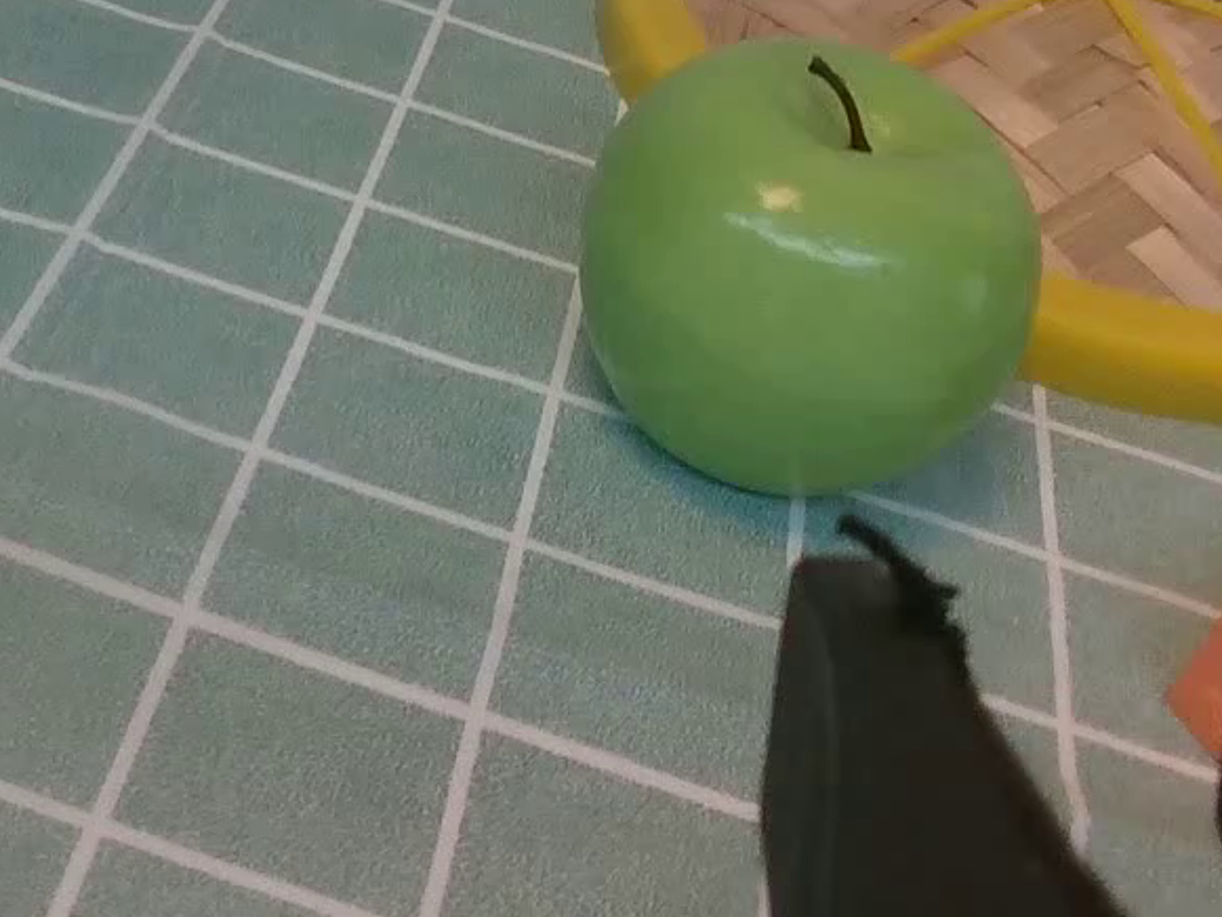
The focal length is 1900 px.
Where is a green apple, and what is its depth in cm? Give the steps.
Pixel: (815, 251)
Endpoints: (584, 240), (1035, 297)
Size in pixels = sqrt((1035 - 584)^2 + (297 - 240)^2) = 455 px
Real size: about 7.6 cm
Depth = focal length * real size / size in pixels = 1900 * 7.6 / 455 = 31.7 cm
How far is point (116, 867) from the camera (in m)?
0.261
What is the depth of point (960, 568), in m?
0.346
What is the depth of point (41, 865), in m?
0.259
